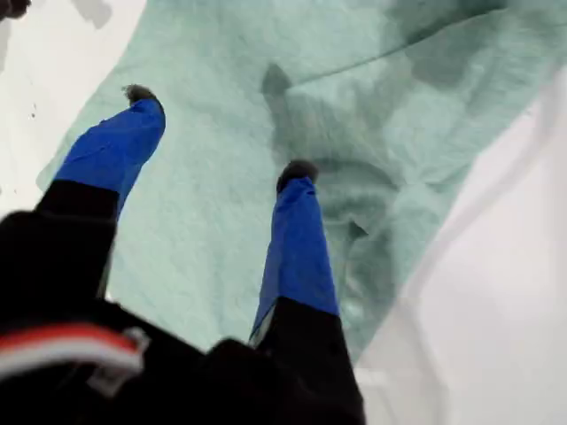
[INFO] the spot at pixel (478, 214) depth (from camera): 24.5 centimetres.
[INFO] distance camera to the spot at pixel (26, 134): 43.7 centimetres.
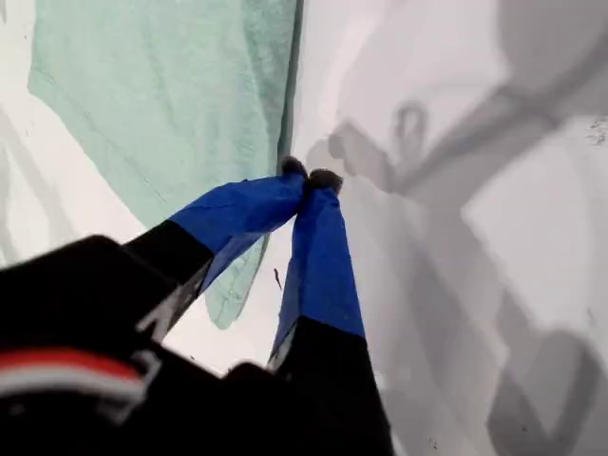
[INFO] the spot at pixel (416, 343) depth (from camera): 19.5 centimetres.
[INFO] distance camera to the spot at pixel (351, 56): 18.1 centimetres.
